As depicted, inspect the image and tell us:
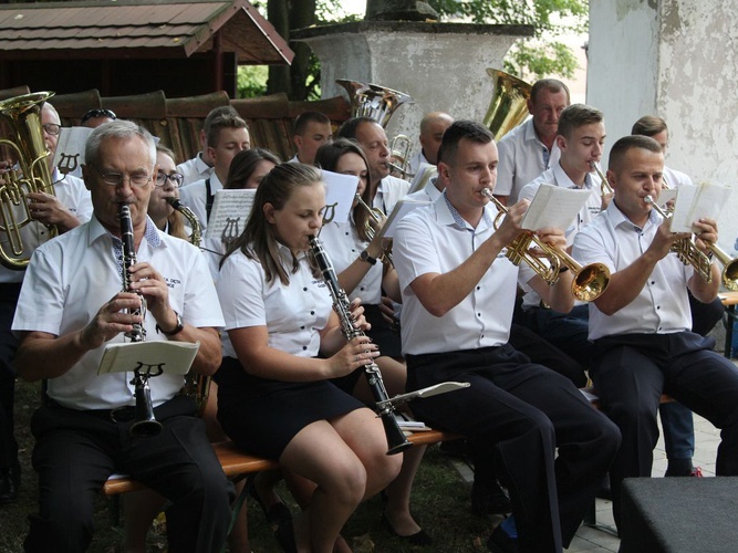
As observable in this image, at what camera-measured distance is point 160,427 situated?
10.8 feet

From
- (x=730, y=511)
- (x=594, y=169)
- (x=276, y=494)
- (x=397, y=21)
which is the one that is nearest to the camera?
(x=730, y=511)

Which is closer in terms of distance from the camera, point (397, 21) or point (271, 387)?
point (271, 387)

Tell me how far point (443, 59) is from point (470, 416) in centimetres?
457

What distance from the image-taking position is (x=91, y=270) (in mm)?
3578

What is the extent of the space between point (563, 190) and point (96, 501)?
2.58 metres

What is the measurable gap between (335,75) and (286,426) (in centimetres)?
527

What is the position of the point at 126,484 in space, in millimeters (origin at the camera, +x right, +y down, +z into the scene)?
(-787, 677, 3473)

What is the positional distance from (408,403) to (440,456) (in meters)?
1.32

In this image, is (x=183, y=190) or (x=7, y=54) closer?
(x=183, y=190)

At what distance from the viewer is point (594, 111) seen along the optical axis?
5.41 meters

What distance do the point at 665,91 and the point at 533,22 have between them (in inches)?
507

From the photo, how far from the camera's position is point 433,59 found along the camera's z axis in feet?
26.6

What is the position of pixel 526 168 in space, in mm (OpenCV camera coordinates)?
(942, -647, 6442)

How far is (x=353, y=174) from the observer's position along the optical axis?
514 centimetres

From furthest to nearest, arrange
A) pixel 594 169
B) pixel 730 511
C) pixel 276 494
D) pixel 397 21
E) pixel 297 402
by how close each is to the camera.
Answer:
pixel 397 21 > pixel 594 169 > pixel 276 494 > pixel 297 402 > pixel 730 511

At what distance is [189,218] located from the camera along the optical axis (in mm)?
4853

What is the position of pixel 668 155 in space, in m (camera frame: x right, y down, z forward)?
(2.24, -0.91, 8.05)

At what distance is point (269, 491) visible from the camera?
4.67m

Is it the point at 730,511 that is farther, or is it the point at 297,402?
the point at 297,402

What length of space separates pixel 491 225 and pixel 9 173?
7.22 feet

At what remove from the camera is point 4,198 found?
487 cm

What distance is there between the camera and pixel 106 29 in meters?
8.58
